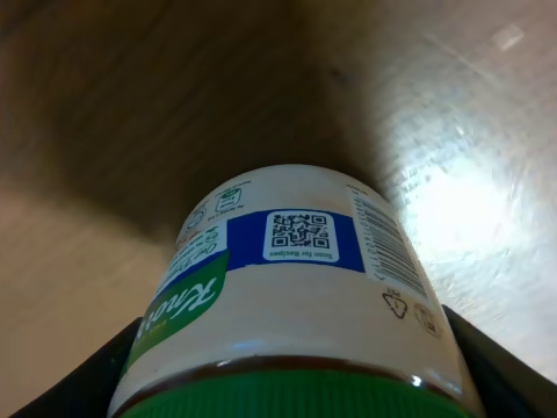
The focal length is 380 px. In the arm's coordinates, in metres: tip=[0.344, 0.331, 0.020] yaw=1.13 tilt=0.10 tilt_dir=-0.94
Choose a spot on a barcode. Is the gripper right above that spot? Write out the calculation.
Barcode: pixel (395, 265)
Where the gripper would land: (289, 270)
Error right in the image ≈ 0.021 m
Error up in the image ≈ 0.035 m
Image right, in the arm's axes = (cos(yaw), sin(yaw)) = (cos(1.13), sin(1.13)) = (0.427, 0.904)
Image up, in the arm's axes = (-sin(yaw), cos(yaw)) = (-0.904, 0.427)
Move = error right × image right + error up × image up = 0.021 × (0.427, 0.904) + 0.035 × (-0.904, 0.427) = (-0.023, 0.034) m
Target = tip + move = (0.344, 0.331) + (-0.023, 0.034) = (0.321, 0.365) m
Length of the move = √((-0.023)² + 0.034²) = 0.041 m
Lined up (within 0.02 m)? 0.041 ≥ 0.02, so no
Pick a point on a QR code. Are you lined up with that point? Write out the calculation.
QR code: pixel (299, 233)
Where the gripper would land: (289, 270)
Error right in the image ≈ 0.004 m
Error up in the image ≈ 0.041 m
Image right, in the arm's axes = (cos(yaw), sin(yaw)) = (cos(1.13), sin(1.13)) = (0.427, 0.904)
Image up, in the arm's axes = (-sin(yaw), cos(yaw)) = (-0.904, 0.427)
Move = error right × image right + error up × image up = 0.004 × (0.427, 0.904) + 0.041 × (-0.904, 0.427) = (-0.035, 0.021) m
Target = tip + move = (0.344, 0.331) + (-0.035, 0.021) = (0.309, 0.352) m
Length of the move = √((-0.035)² + 0.021²) = 0.041 m
Lined up (within 0.02 m)? 0.041 ≥ 0.02, so no
